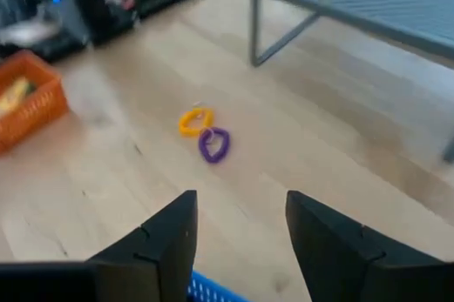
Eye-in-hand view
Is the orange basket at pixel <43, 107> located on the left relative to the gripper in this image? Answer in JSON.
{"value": true}
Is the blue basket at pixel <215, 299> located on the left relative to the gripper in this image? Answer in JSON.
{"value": true}
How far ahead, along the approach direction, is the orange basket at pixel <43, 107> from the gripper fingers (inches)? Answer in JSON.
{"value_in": 12.4}
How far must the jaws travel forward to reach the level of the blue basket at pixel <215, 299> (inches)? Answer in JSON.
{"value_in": 3.3}
